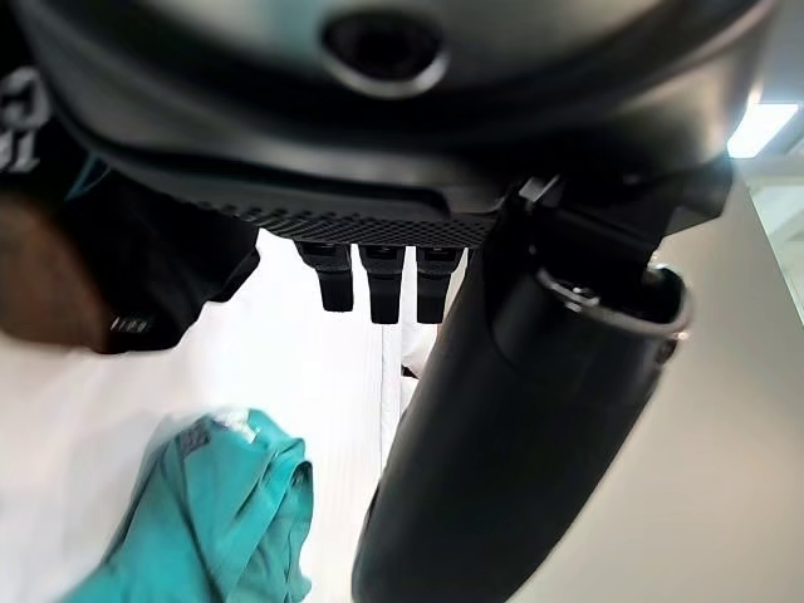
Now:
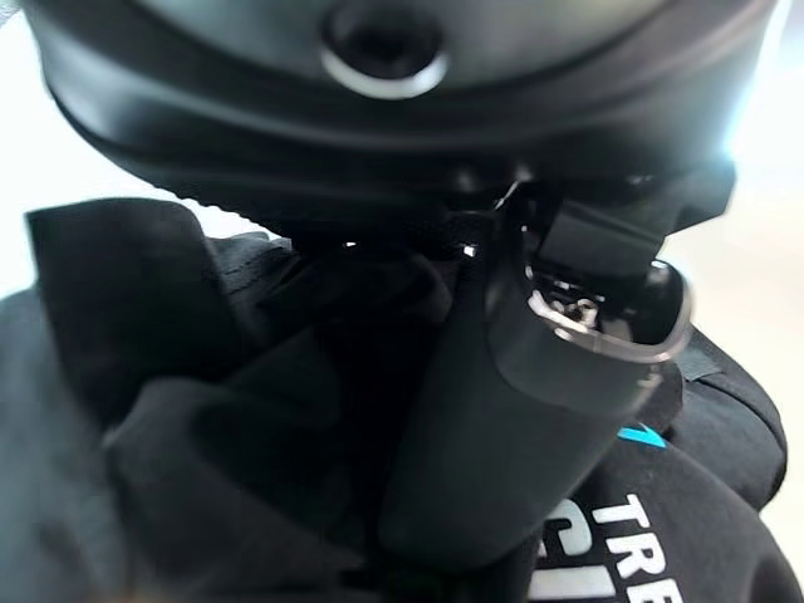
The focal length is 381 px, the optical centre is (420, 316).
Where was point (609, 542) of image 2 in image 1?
out of view
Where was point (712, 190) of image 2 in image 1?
on the gripper
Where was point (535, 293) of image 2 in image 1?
moved
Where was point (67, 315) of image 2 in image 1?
out of view
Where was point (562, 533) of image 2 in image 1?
out of view
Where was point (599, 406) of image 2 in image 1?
on the gripper
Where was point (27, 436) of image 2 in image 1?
out of view
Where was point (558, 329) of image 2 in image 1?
moved
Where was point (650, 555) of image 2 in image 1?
out of view
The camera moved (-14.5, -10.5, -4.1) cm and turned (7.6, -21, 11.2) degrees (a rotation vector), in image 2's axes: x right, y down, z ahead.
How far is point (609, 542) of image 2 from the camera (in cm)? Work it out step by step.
Same point in image 1: out of view, so can't triangulate
Depth by eye ≈ 12.6 cm
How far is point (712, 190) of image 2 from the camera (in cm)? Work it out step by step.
Same point in image 1: it moves with the camera, so can't triangulate
Depth by eye ≈ 6.2 cm
